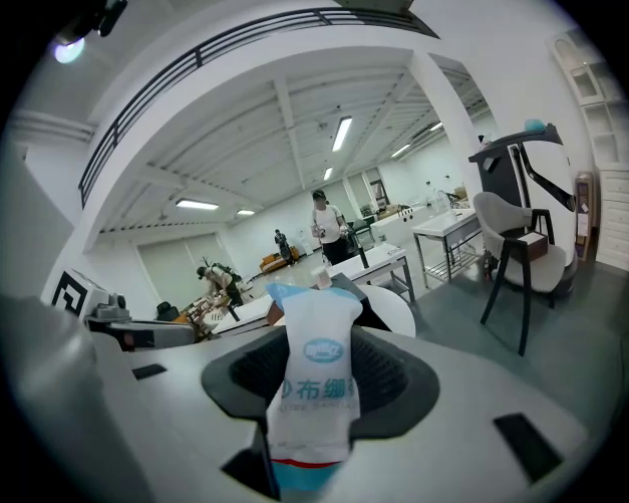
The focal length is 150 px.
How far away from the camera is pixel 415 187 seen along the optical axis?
5.611 m

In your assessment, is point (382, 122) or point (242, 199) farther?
point (242, 199)

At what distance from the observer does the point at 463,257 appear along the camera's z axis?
1557 millimetres

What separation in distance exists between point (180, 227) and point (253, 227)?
2.753m

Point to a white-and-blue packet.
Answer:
(315,386)

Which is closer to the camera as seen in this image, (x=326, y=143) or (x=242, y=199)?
(x=326, y=143)

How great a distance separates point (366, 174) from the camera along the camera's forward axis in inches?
227.68

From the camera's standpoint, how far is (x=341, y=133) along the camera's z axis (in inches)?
100.01

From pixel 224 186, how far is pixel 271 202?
2.600 metres

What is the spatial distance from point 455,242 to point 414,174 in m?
6.147

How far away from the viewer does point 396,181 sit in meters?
5.596

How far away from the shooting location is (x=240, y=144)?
88.24 inches

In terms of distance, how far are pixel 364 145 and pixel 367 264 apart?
14.611 feet

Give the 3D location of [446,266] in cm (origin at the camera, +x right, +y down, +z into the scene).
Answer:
(133.2, 14.8, 123.4)

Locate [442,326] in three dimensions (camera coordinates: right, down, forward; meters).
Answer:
(0.978, 0.577, 0.876)

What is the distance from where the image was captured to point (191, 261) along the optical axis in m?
4.335

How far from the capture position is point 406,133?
4.025 metres

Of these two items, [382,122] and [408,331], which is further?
[382,122]
